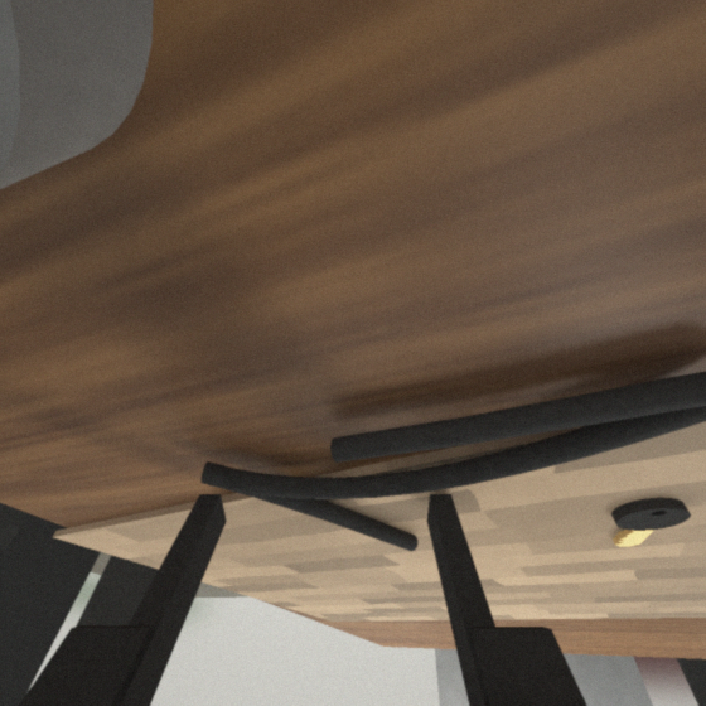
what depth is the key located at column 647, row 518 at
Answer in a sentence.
Seen from the camera, the key located at column 647, row 518 lies at a depth of 10.4 cm.
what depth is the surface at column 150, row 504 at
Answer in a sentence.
Seen from the camera, the surface at column 150, row 504 lies at a depth of 13.7 cm.
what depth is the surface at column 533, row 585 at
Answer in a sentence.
Seen from the camera, the surface at column 533, row 585 lies at a depth of 18.4 cm.
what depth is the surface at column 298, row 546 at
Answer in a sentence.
Seen from the camera, the surface at column 298, row 546 lies at a depth of 15.7 cm.
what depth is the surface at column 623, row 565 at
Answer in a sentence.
Seen from the camera, the surface at column 623, row 565 lies at a depth of 14.9 cm.
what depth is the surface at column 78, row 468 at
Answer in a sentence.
Seen from the camera, the surface at column 78, row 468 lies at a depth of 11.6 cm.
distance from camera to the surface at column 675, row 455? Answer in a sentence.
The depth at the surface at column 675, row 455 is 8.4 cm.
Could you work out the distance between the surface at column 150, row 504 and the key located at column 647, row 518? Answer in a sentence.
The segment joining the surface at column 150, row 504 and the key located at column 647, row 518 has a length of 17.8 cm.
